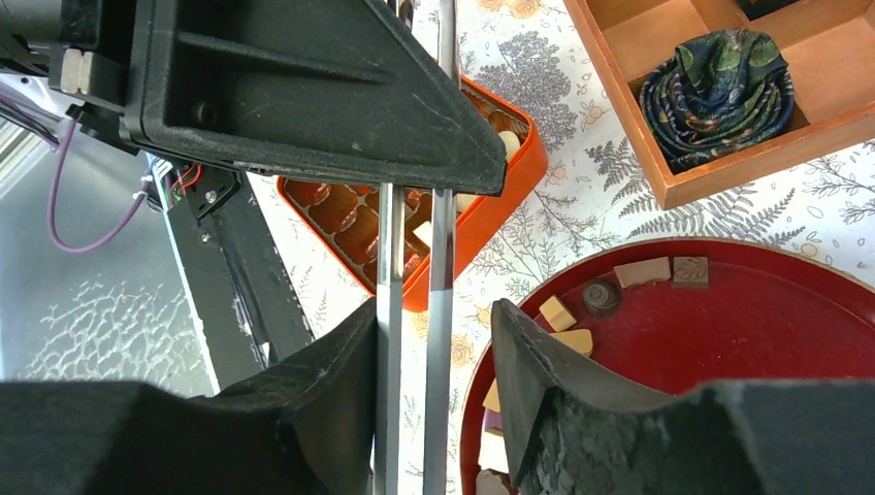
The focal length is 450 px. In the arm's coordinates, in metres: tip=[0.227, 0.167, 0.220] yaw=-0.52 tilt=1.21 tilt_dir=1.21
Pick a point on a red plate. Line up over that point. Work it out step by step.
Red plate: at (779, 320)
Where the gripper would land: (439, 307)
Offset right in the picture ~ 0.148 m
Offset up in the picture ~ 0.017 m, ignoring height (the point only appears below the landing spot because of the viewpoint)
Picture right, in the arm's axes = (cos(yaw), sin(yaw)) = (cos(-0.52), sin(-0.52)) = (0.868, -0.497)
Picture up, in the arm's axes = (-sin(yaw), cos(yaw)) = (0.497, 0.868)
Move = offset right * picture right + offset up * picture up = 0.148 * (0.868, -0.497) + 0.017 * (0.497, 0.868) = (0.137, -0.059) m
Target = tip + move = (0.227, 0.167) + (0.137, -0.059) = (0.364, 0.108) m
Distance to move = sqrt(0.137**2 + (-0.059)**2) = 0.149 m
Lined up before moving (within 0.02 m)? 0.149 >= 0.02, so no
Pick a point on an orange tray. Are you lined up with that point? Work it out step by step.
Orange tray: at (335, 206)
Where the gripper would land: (439, 307)
Offset right in the picture ~ -0.175 m
Offset up in the picture ~ 0.135 m
Picture right, in the arm's axes = (cos(yaw), sin(yaw)) = (cos(-0.52), sin(-0.52)) = (0.868, -0.497)
Picture up, in the arm's axes = (-sin(yaw), cos(yaw)) = (0.497, 0.868)
Move = offset right * picture right + offset up * picture up = -0.175 * (0.868, -0.497) + 0.135 * (0.497, 0.868) = (-0.085, 0.204) m
Target = tip + move = (0.227, 0.167) + (-0.085, 0.204) = (0.142, 0.371) m
Distance to move = sqrt((-0.085)**2 + 0.204**2) = 0.221 m
Lined up (within 0.02 m)? 0.221 >= 0.02, so no
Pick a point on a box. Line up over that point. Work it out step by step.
Box: at (821, 30)
Where the gripper would land: (439, 307)
Offset right in the picture ~ 0.209 m
Offset up in the picture ~ 0.218 m
Picture right, in the arm's axes = (cos(yaw), sin(yaw)) = (cos(-0.52), sin(-0.52)) = (0.868, -0.497)
Picture up, in the arm's axes = (-sin(yaw), cos(yaw)) = (0.497, 0.868)
Move = offset right * picture right + offset up * picture up = 0.209 * (0.868, -0.497) + 0.218 * (0.497, 0.868) = (0.290, 0.085) m
Target = tip + move = (0.227, 0.167) + (0.290, 0.085) = (0.517, 0.252) m
Distance to move = sqrt(0.290**2 + 0.085**2) = 0.302 m
Lined up before moving (within 0.02 m)? 0.302 >= 0.02, so no
